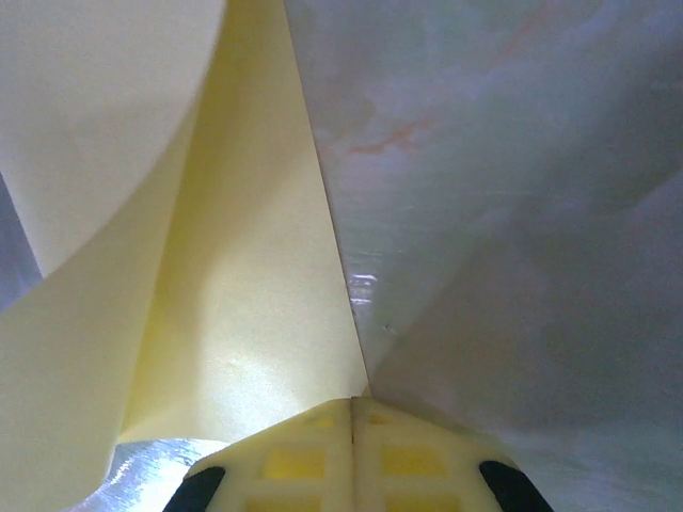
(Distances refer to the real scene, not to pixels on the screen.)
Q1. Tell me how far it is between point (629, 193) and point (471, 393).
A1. 43 mm.

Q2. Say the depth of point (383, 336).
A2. 82 mm.

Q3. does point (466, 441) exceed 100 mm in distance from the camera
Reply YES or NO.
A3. NO.

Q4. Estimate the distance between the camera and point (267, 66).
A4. 70 mm.

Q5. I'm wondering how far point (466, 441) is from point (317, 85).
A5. 64 mm.

